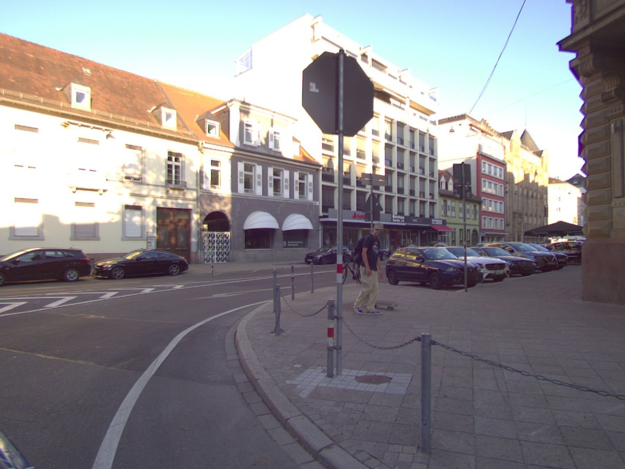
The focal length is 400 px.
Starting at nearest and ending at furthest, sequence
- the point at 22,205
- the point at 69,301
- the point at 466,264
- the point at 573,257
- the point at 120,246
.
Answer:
1. the point at 69,301
2. the point at 466,264
3. the point at 22,205
4. the point at 120,246
5. the point at 573,257

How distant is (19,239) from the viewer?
66.0 feet

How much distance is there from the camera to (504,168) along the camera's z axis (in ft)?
240

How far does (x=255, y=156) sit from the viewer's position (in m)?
30.8

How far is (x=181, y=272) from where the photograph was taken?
71.0 feet

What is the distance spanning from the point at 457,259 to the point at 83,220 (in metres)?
19.9

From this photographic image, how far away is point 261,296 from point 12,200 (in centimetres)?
1540

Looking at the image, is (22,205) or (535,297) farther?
(22,205)

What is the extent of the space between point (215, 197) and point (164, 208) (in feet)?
12.8

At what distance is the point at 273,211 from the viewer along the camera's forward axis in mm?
32556

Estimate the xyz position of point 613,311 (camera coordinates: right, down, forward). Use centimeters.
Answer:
(547, 136, 731)

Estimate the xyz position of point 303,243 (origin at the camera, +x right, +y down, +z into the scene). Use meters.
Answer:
(-0.79, 0.76, 35.42)

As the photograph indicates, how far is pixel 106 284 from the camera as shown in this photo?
57.6 ft

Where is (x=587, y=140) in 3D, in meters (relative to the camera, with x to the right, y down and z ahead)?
(5.95, -1.97, 8.70)

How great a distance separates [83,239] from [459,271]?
19880mm

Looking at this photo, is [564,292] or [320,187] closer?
[564,292]

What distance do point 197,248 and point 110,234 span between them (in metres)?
5.70

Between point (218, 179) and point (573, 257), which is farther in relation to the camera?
point (218, 179)

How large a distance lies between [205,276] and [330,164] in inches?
788

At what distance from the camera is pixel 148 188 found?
986 inches

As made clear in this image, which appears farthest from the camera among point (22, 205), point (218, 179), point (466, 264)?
point (218, 179)

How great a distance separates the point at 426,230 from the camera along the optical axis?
5148 cm

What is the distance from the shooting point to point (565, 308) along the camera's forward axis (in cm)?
769
